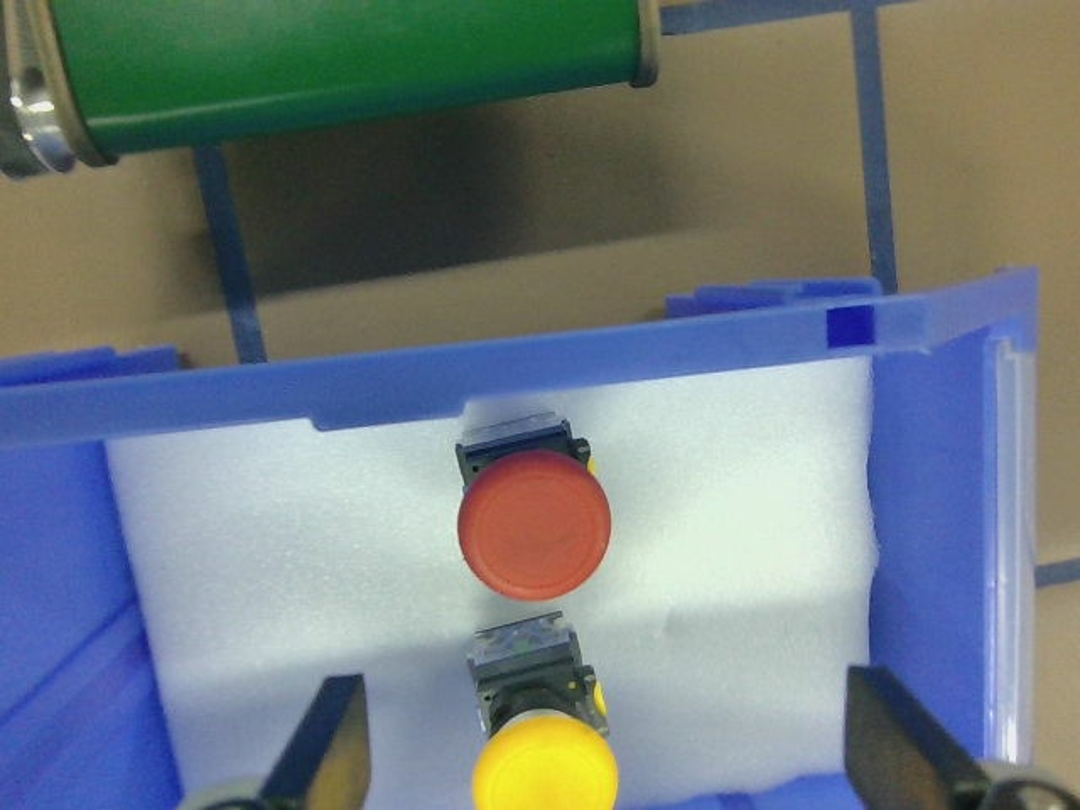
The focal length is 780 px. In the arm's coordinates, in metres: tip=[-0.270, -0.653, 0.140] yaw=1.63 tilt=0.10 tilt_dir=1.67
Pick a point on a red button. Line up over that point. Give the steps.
Red button: at (534, 518)
Spot straight below the gripper: (537, 517)
Error right in the picture ≈ -0.010 m
Error up in the picture ≈ 0.027 m
Picture right, in the arm's axes = (cos(yaw), sin(yaw)) = (cos(1.63), sin(1.63)) = (-0.059, 0.998)
Picture up, in the arm's axes = (-sin(yaw), cos(yaw)) = (-0.998, -0.059)
Move = error right · picture right + error up · picture up = -0.010 · (-0.059, 0.998) + 0.027 · (-0.998, -0.059) = (-0.026, -0.012) m
Target = tip + move = (-0.270, -0.653) + (-0.026, -0.012) = (-0.296, -0.665) m
Distance to move = √((-0.026)² + (-0.012)²) = 0.029 m
Lined up before the move (within 0.02 m)? 0.029 ≥ 0.02, so no
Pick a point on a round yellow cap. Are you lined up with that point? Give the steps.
Round yellow cap: at (549, 760)
Spot straight below the gripper: (537, 517)
Error right in the picture ≈ -0.008 m
Error up in the picture ≈ -0.037 m
Picture right, in the arm's axes = (cos(yaw), sin(yaw)) = (cos(1.63), sin(1.63)) = (-0.059, 0.998)
Picture up, in the arm's axes = (-sin(yaw), cos(yaw)) = (-0.998, -0.059)
Move = error right · picture right + error up · picture up = -0.008 · (-0.059, 0.998) + (-0.037) · (-0.998, -0.059) = (0.037, -0.006) m
Target = tip + move = (-0.270, -0.653) + (0.037, -0.006) = (-0.233, -0.659) m
Distance to move = √(0.037² + (-0.006)²) = 0.037 m
Lined up (within 0.02 m)? 0.037 ≥ 0.02, so no
